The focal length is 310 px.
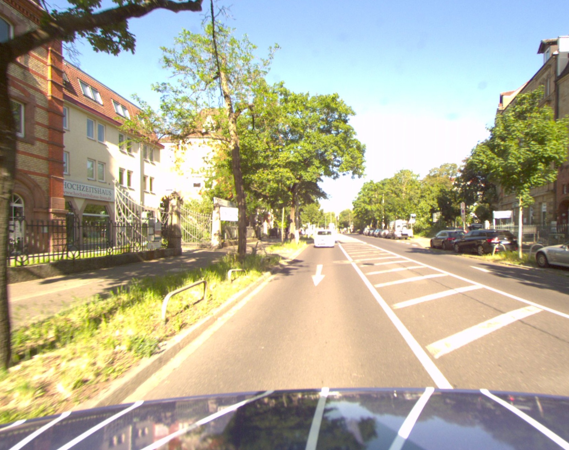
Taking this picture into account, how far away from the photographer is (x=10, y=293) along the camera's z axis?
24.3 feet

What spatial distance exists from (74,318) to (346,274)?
8.56 m

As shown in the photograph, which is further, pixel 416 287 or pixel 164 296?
pixel 416 287

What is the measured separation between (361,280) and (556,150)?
10114 millimetres

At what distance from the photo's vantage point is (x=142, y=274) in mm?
10070

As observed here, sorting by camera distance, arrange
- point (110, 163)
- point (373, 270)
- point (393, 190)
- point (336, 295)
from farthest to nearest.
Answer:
point (393, 190) → point (110, 163) → point (373, 270) → point (336, 295)

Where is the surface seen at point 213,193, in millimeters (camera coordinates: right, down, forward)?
(-8948, -4139, 42933)

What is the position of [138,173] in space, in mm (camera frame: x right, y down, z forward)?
(-13249, -4778, 31312)

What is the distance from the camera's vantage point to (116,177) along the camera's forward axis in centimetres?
2828

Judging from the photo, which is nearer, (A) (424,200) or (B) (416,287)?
(B) (416,287)

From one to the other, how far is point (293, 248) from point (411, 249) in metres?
11.1

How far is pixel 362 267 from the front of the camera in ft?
43.7

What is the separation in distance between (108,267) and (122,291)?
3.51 meters

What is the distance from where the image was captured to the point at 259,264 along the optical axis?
11.0m

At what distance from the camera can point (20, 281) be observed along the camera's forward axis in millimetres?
7859

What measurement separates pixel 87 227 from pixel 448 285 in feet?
35.7

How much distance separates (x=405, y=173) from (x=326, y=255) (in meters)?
50.1

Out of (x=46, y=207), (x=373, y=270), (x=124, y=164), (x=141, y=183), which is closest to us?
(x=373, y=270)

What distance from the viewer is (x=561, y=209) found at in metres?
22.1

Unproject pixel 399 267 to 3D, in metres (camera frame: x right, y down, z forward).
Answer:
(5.34, 1.92, 13.48)

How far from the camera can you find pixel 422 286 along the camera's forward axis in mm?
8689

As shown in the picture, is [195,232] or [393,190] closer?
[195,232]

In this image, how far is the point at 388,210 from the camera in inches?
2176
